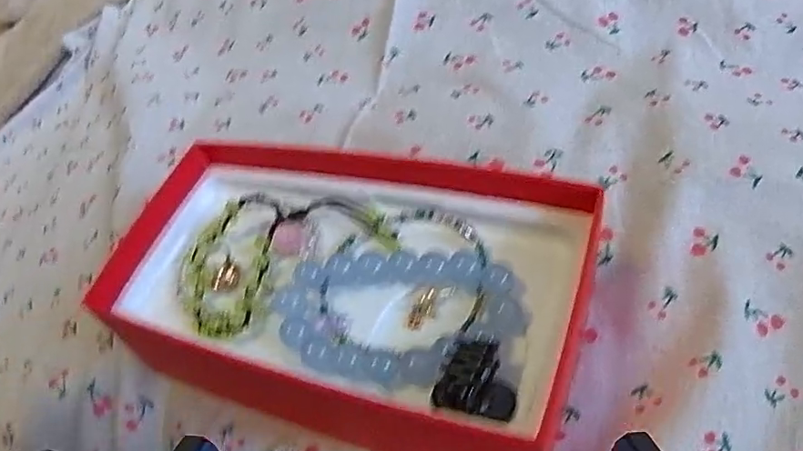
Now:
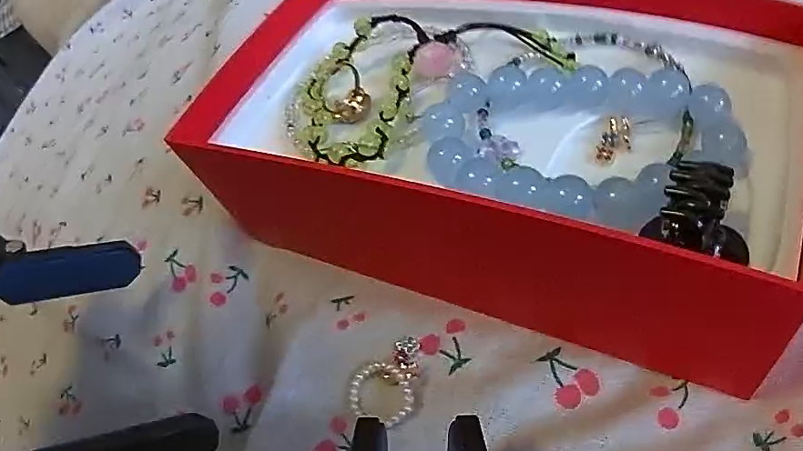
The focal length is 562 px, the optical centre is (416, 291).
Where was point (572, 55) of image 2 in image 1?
[395, 233]
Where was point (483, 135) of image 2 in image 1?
[322, 310]
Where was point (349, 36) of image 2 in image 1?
[223, 213]
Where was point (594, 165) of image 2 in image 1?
[406, 331]
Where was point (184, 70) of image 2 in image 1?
[90, 203]
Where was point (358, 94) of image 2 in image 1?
[229, 267]
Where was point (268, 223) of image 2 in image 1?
[166, 367]
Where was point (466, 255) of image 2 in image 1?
[309, 408]
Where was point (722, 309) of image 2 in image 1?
[483, 450]
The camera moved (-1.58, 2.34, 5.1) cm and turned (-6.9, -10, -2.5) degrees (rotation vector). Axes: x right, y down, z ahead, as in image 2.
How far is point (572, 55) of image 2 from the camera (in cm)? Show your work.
Match in image 1: (395, 233)
Lens distortion: too large to triangulate
Depth ~ 14.9 cm
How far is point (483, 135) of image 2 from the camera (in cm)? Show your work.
Match in image 1: (322, 310)
Lens distortion: small
With the camera's turn undone = (322, 310) rotated by (6.9, 10, 2.5) degrees = (422, 240)
Shift in y = 240 - 135 = 105 px
Pixels from centre = 240 - 291 = -51 px
Depth = (focal length * move down - pixels from centre * move ahead) / shift = (562 * 2.34 - (-51) * 5.1) / 105 = (1315.08 - (-260.1)) / 105 = 1575.18 / 105 = 15.0 cm
